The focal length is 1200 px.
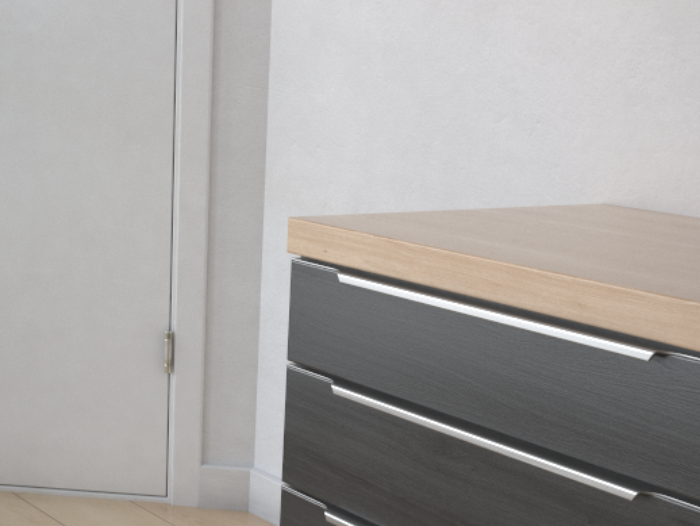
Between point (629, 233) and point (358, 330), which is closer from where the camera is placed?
point (358, 330)

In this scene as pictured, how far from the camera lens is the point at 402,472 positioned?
1.28 metres

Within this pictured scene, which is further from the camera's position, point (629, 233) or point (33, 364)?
point (33, 364)

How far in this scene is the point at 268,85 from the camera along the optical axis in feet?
7.82

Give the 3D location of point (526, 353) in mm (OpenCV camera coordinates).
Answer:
(169, 86, 1137)

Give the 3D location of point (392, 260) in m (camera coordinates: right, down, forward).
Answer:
(0.05, 0.00, 1.27)

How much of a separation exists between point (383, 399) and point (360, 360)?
0.19 feet

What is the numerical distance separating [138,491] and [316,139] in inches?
33.5

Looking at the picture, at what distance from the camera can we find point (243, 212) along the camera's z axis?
2.42 meters

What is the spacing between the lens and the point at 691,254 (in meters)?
1.28

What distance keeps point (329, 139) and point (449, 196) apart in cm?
33

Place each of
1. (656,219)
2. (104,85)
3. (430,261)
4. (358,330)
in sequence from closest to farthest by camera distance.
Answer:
(430,261) → (358,330) → (656,219) → (104,85)

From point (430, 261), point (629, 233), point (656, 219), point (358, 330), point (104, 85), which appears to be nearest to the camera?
point (430, 261)

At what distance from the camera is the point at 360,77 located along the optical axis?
7.15ft

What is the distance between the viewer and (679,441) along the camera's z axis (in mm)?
1012

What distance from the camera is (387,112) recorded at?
7.00 ft

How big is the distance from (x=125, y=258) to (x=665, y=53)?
121 cm

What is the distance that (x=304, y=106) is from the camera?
90.7 inches

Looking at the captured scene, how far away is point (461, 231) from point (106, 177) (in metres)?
1.24

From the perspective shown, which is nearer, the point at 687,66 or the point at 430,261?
the point at 430,261

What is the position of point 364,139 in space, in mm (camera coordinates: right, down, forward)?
(26, -220, 2182)

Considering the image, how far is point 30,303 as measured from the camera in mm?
2483

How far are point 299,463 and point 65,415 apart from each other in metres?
1.23
